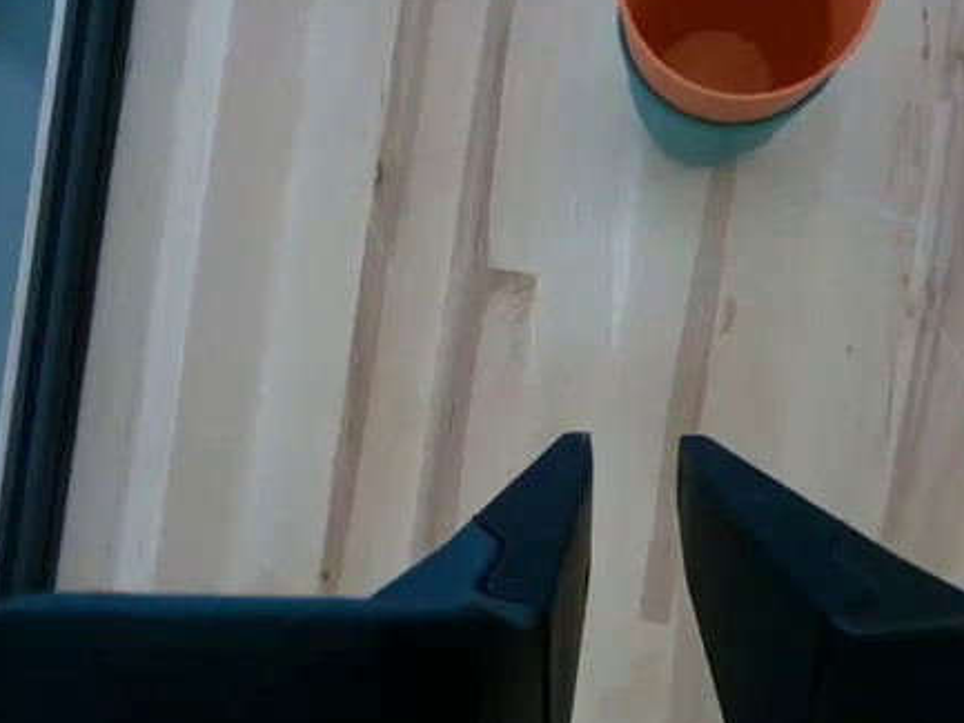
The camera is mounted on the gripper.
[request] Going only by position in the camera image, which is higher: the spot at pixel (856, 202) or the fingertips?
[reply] the spot at pixel (856, 202)
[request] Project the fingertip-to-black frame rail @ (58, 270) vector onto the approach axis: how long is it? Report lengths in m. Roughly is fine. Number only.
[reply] 0.26
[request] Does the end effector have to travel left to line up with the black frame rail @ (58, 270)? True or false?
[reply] true
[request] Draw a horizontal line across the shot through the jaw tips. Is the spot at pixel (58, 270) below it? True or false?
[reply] false
